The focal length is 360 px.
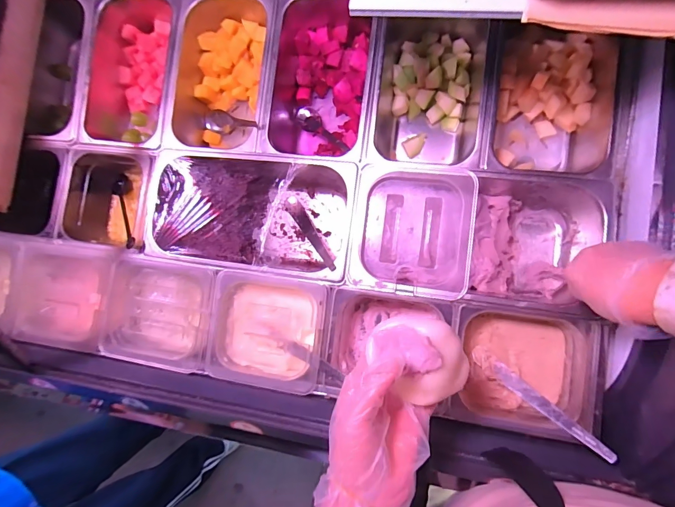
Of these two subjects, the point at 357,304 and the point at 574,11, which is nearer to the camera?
the point at 574,11

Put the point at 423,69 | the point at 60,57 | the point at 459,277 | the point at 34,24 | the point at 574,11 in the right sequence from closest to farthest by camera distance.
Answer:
1. the point at 574,11
2. the point at 459,277
3. the point at 423,69
4. the point at 34,24
5. the point at 60,57

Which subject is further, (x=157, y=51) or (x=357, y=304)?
(x=157, y=51)

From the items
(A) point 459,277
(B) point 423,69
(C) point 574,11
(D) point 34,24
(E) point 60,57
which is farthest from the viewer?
(E) point 60,57

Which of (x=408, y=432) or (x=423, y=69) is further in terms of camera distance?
(x=423, y=69)

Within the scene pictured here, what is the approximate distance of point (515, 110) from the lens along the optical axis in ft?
1.77

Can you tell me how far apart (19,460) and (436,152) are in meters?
1.00

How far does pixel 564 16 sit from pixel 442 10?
4.23 inches

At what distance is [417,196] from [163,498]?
1.09 meters

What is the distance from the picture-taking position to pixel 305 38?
1.961ft

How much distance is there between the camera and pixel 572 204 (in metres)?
0.50

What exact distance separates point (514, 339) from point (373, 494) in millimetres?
324

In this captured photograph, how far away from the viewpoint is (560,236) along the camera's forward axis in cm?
53.8

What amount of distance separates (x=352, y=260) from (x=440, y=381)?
21.8 cm

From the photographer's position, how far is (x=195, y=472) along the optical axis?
1.17m

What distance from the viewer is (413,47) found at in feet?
1.91

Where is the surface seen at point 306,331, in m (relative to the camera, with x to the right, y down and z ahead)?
(-0.046, 0.119, 0.556)

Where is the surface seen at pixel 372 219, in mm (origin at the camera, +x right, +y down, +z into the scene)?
(51, -48, 510)

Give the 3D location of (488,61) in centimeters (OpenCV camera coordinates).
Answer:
(20.6, -26.1, 48.5)

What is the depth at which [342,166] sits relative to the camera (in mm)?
519

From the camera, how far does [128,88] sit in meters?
0.68

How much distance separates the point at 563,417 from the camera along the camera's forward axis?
44.6cm

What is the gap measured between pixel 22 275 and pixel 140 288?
0.694ft
